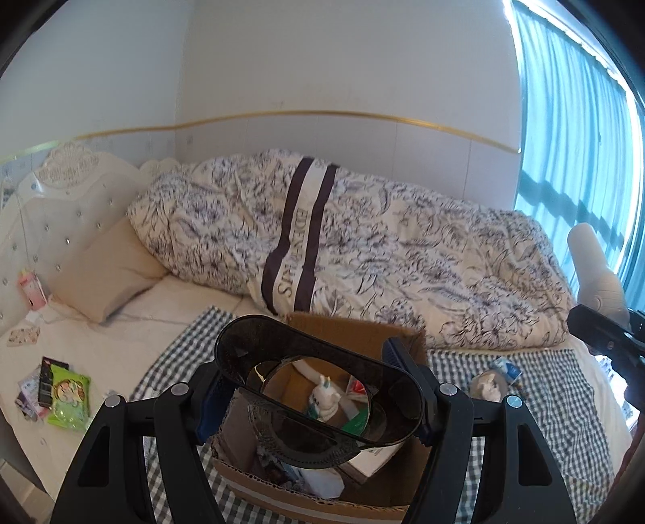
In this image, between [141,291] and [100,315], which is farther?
[141,291]

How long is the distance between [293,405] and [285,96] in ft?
4.422

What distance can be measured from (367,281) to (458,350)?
287 millimetres

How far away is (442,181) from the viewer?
1063mm

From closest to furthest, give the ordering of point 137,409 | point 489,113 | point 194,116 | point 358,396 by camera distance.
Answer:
point 137,409
point 358,396
point 489,113
point 194,116

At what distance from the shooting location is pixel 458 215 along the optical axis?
70.4 cm

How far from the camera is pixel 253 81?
3.399ft

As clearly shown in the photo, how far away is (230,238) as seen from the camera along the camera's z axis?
636mm

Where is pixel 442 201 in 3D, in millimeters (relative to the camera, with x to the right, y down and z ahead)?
(449, -259, 746)

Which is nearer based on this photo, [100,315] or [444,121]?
[100,315]

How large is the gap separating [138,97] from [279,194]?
116.6 cm

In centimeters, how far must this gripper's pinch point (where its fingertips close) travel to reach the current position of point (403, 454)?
28.5

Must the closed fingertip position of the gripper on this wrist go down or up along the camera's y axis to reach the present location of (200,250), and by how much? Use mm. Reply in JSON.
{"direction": "up", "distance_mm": 104}

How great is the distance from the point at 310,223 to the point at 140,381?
0.623 metres

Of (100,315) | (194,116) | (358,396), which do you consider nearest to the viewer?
(358,396)

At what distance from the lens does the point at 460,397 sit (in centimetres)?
6.7

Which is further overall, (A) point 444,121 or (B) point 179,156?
(B) point 179,156

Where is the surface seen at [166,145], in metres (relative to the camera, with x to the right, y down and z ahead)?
(-0.919, -0.825, 1.209)

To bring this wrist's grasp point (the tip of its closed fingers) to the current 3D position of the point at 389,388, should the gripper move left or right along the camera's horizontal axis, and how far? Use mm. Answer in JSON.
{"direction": "right", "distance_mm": 29}

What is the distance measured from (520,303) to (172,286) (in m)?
1.018

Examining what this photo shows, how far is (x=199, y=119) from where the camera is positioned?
1190 millimetres

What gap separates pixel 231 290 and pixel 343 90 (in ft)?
3.577

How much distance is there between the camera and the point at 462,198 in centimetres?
107.0

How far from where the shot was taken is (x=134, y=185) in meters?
0.945

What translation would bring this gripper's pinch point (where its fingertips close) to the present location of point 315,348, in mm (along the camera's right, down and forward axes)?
(1, -11, -49)

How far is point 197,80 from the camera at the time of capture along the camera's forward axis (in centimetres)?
106.8

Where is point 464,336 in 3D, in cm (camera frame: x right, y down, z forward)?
(34.6, 13.6, 48.1)
